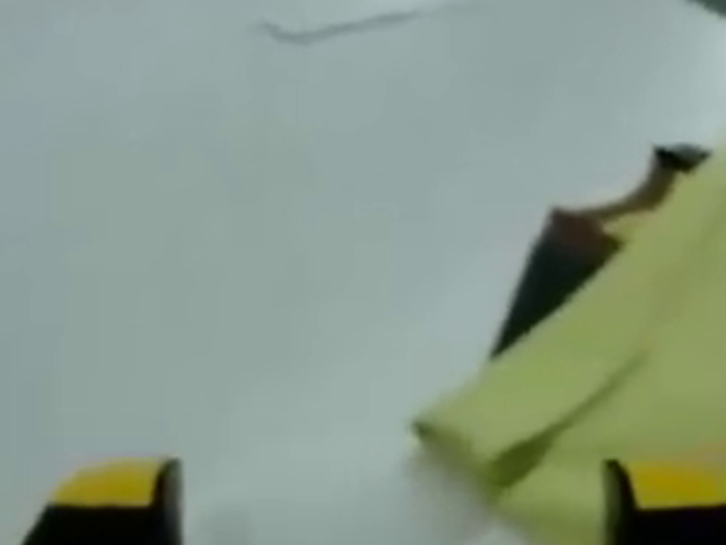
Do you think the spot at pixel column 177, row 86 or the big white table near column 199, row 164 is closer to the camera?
Looking at the spot at pixel column 177, row 86 and the big white table near column 199, row 164, the camera sits closer to the big white table near column 199, row 164.

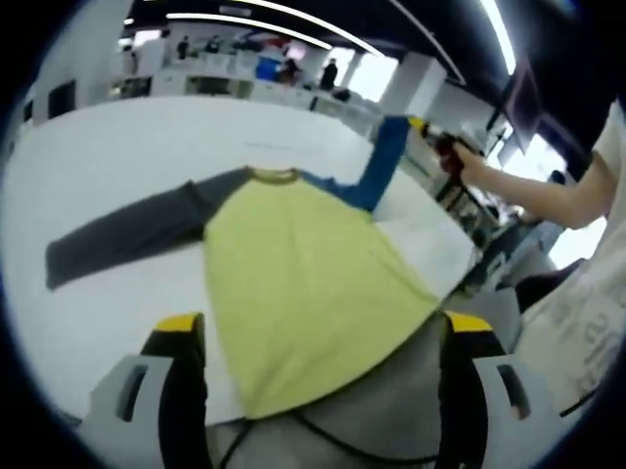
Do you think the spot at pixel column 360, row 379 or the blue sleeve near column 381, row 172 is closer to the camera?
Looking at the spot at pixel column 360, row 379 and the blue sleeve near column 381, row 172, the camera sits closer to the spot at pixel column 360, row 379.

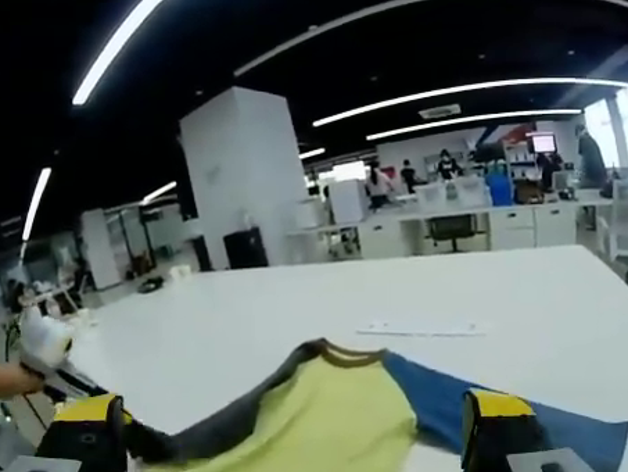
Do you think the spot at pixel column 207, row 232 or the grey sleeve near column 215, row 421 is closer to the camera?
Looking at the spot at pixel column 207, row 232 and the grey sleeve near column 215, row 421, the camera sits closer to the grey sleeve near column 215, row 421.

